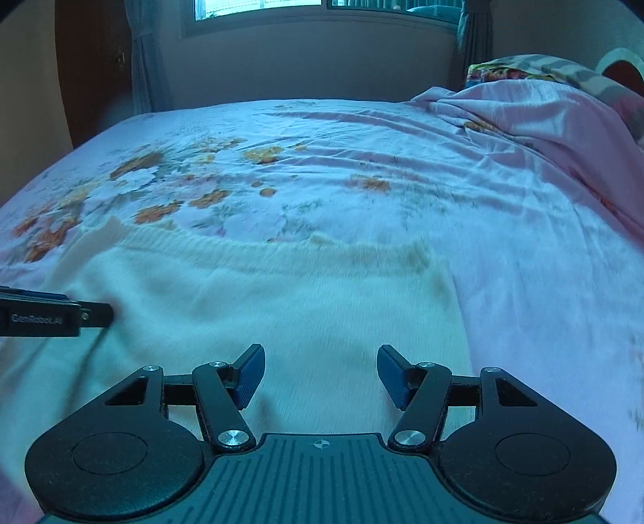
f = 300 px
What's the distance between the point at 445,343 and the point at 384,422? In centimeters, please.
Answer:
Looks like 7.1 cm.
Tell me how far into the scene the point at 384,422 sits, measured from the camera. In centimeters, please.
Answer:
I'd say 14.7 cm.
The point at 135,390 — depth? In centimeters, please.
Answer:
I'd say 7.3 cm.
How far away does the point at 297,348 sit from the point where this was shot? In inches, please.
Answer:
7.4 in.
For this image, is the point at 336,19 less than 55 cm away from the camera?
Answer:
No
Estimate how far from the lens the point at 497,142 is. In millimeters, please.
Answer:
Approximately 495 mm.
